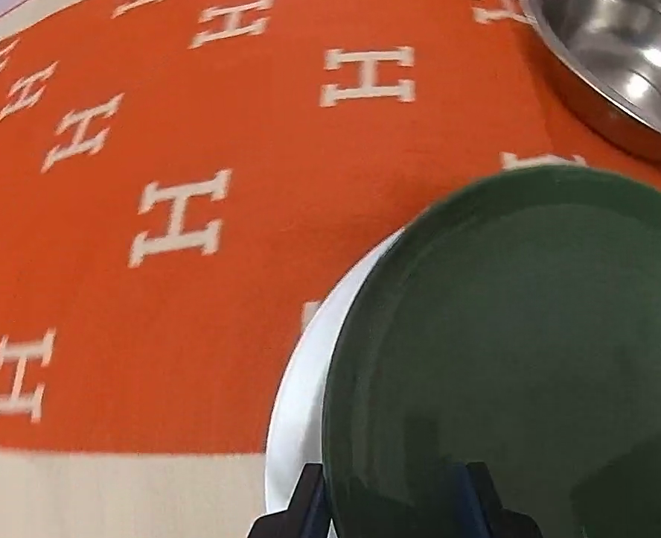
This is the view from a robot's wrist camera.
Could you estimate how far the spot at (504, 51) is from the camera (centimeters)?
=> About 23.1 cm
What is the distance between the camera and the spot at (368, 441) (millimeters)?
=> About 123 mm
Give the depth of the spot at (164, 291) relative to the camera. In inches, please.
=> About 7.8 in
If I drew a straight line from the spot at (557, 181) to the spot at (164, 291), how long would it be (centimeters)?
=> About 16.7 cm
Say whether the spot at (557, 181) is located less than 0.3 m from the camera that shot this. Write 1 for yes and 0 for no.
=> 1
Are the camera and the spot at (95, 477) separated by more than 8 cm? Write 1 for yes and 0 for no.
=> 1
